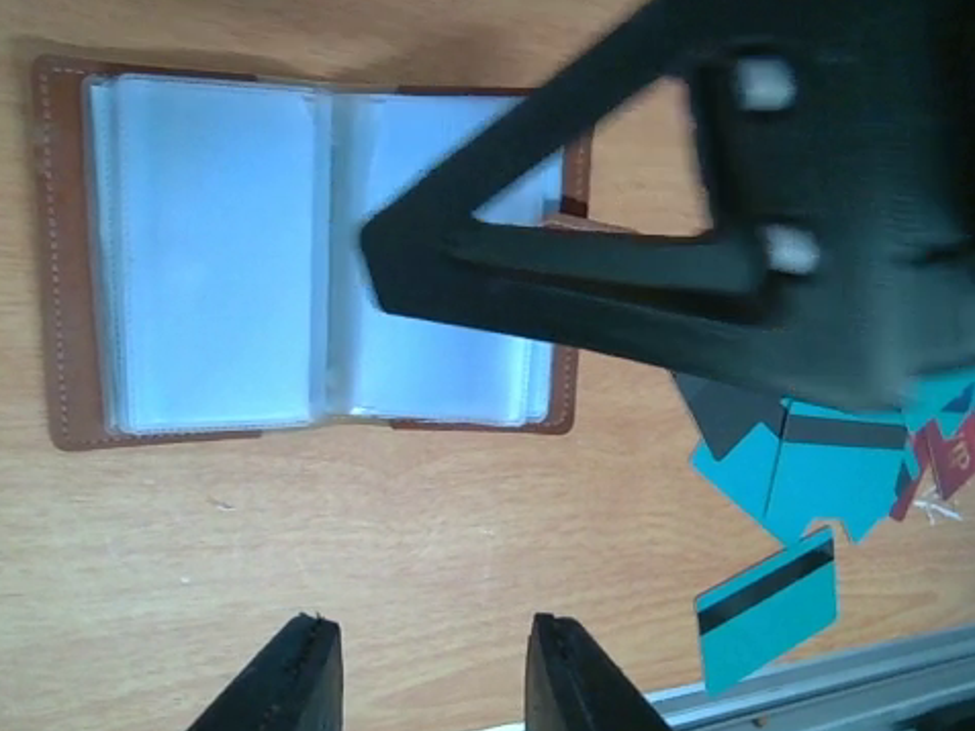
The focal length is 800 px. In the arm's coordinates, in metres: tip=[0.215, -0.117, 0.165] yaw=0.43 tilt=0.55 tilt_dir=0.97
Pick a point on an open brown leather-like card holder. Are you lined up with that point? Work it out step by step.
Open brown leather-like card holder: at (221, 260)
Going straight down, the gripper lands at: (195, 411)
Gap right in the picture ≈ 0.008 m
Gap up in the picture ≈ 0.041 m
Picture right, in the arm's axes = (cos(yaw), sin(yaw)) = (cos(0.43), sin(0.43)) = (0.909, 0.417)
Picture up, in the arm's axes = (-sin(yaw), cos(yaw)) = (-0.417, 0.909)
Move = gap right × picture right + gap up × picture up = 0.008 × (0.909, 0.417) + 0.041 × (-0.417, 0.909) = (-0.010, 0.041) m
Target = tip + move = (0.215, -0.117) + (-0.010, 0.041) = (0.205, -0.076) m
Length of the move = √((-0.010)² + 0.041²) = 0.042 m
Lined up (within 0.02 m)? 0.042 ≥ 0.02, so no
